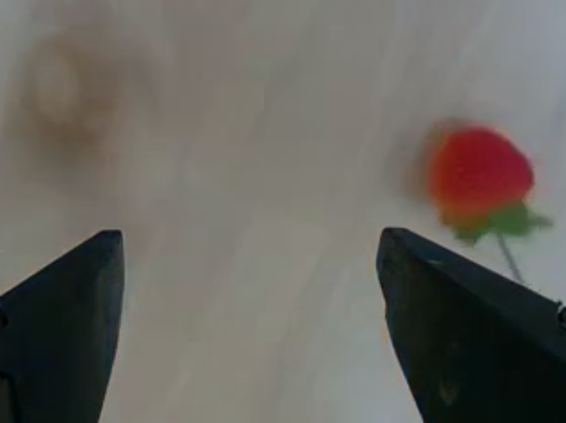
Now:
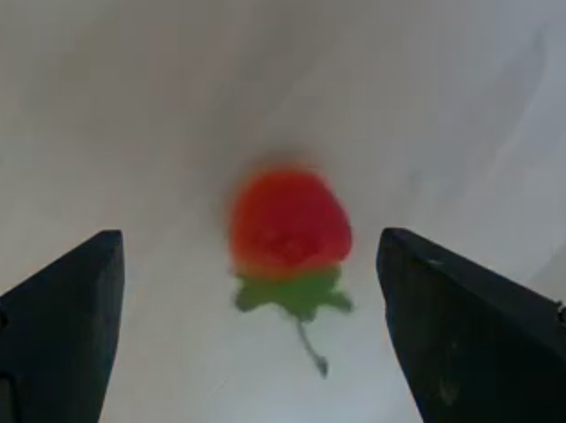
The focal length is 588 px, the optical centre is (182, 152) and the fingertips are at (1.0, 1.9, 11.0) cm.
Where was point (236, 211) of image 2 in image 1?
[434, 171]
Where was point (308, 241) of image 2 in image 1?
[497, 181]
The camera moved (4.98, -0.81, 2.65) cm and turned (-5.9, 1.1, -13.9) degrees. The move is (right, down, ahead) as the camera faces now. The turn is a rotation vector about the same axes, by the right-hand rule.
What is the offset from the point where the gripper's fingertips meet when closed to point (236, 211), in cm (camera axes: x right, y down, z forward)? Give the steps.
Match in image 1: (434, 171)
Lens distortion: small
With the camera's turn undone = (434, 171) rotated by (5.9, -1.1, 13.9) degrees = (416, 169)
Shift in x = 416 - 236 = 180 px
Pixels from centre = 416 - 182 = 234 px
Depth = (focal length × move right - pixels from centre × move ahead) / shift = (588 × 4.98 - 234 × 2.65) / 180 = (2928.24 - 620.1) / 180 = 2308.14 / 180 = 12.8 cm
Right of the camera = (x - centre x) × depth / focal length = (236 - 182) × 12.8 / 588 = 1.2 cm
Down from the camera = (y - centre y) × depth / focal length = (211 - 152) × 12.8 / 588 = 1.3 cm
Offset = (right, down, depth) - fingertips = (1.2, 1.3, 12.8) - (1.0, 1.9, 11.0) = (0.2, -0.6, 1.8) cm
Is that point where the fingertips would close? no
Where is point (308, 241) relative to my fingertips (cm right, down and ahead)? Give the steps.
Match in image 1: (497, 181)
Lens distortion: small
With the camera's turn undone = (497, 181) rotated by (5.9, -1.1, 13.9) degrees = (472, 193)
Shift in x = 472 - 308 = 164 px
Pixels from centre = 472 - 182 = 290 px
Depth = (focal length × move right - pixels from centre × move ahead) / shift = (588 × 4.98 - 290 × 2.65) / 164 = (2928.24 - 768.5) / 164 = 2159.74 / 164 = 13.2 cm
Right of the camera = (x - centre x) × depth / focal length = (308 - 182) × 13.2 / 588 = 2.8 cm
Down from the camera = (y - centre y) × depth / focal length = (241 - 152) × 13.2 / 588 = 2.0 cm
Offset = (right, down, depth) - fingertips = (2.8, 2.0, 13.2) - (1.0, 1.9, 11.0) = (1.8, 0.1, 2.2) cm
Is that point where the fingertips would close? no
